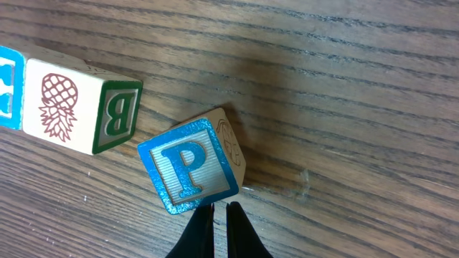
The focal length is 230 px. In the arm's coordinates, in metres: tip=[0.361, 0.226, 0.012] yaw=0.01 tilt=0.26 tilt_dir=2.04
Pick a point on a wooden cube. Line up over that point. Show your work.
Wooden cube: at (82, 99)
Going straight down, the gripper lands at: (232, 191)
Gap right in the picture ≈ -0.052 m
Gap up in the picture ≈ 0.047 m
Picture right, in the arm's axes = (cos(yaw), sin(yaw)) = (cos(0.01), sin(0.01)) = (1.000, 0.010)
Picture up, in the arm's axes = (-sin(yaw), cos(yaw)) = (-0.010, 1.000)
Move = gap right · picture right + gap up · picture up = -0.052 · (1.000, 0.010) + 0.047 · (-0.010, 1.000) = (-0.052, 0.046) m
Goal = tip + move = (0.361, 0.226) + (-0.052, 0.046) = (0.309, 0.272) m
Length of the move = √((-0.052)² + 0.046²) = 0.069 m
Lined up already (within 0.02 m)? 0.069 ≥ 0.02, so no
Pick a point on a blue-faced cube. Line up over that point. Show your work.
Blue-faced cube: at (191, 157)
Going straight down, the gripper lands at: (232, 191)
Gap right in the picture ≈ -0.011 m
Gap up in the picture ≈ 0.027 m
Picture right, in the arm's axes = (cos(yaw), sin(yaw)) = (cos(0.01), sin(0.01)) = (1.000, 0.010)
Picture up, in the arm's axes = (-sin(yaw), cos(yaw)) = (-0.010, 1.000)
Move = gap right · picture right + gap up · picture up = -0.011 · (1.000, 0.010) + 0.027 · (-0.010, 1.000) = (-0.011, 0.027) m
Goal = tip + move = (0.361, 0.226) + (-0.011, 0.027) = (0.350, 0.253) m
Length of the move = √((-0.011)² + 0.027²) = 0.029 m
Lined up already (within 0.02 m)? 0.029 ≥ 0.02, so no
